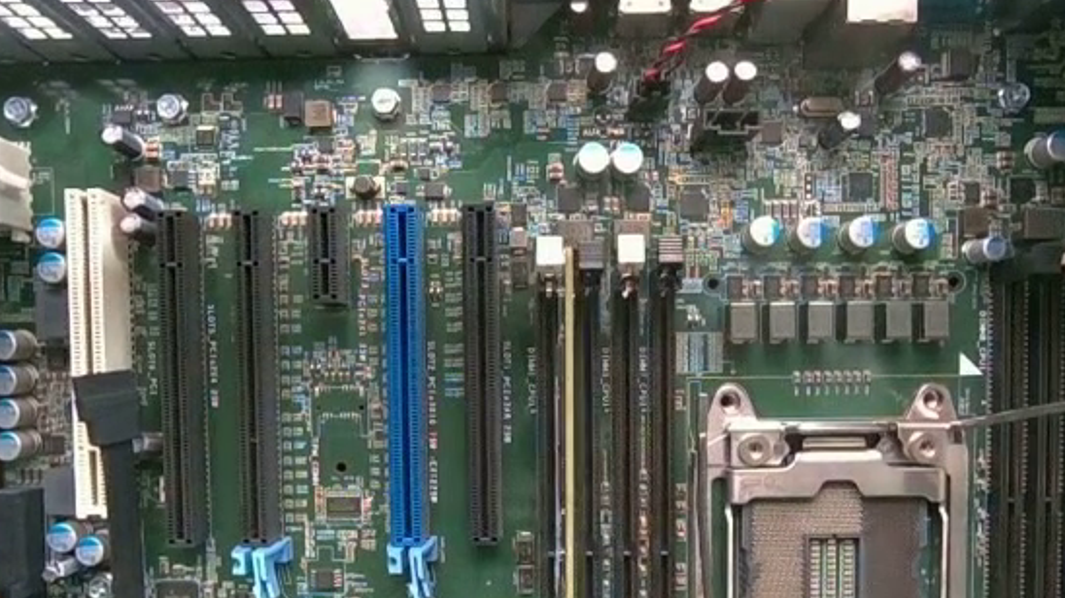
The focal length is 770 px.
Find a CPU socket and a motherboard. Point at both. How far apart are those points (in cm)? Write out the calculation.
CPU socket: pixel (838, 536), depth ≈ 20.9 cm
Motherboard: pixel (506, 346), depth ≈ 21.0 cm
Difference in the image plane ≈ 10.5 cm
Depth difference = 21.0 − 20.9 = 0.1 cm
Distance = √(difference in the image plane² + depth difference²) = √(10.5² + 0.1²) = 10.5 cm
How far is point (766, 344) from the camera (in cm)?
20.9
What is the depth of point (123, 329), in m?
0.205
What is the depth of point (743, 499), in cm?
20.5
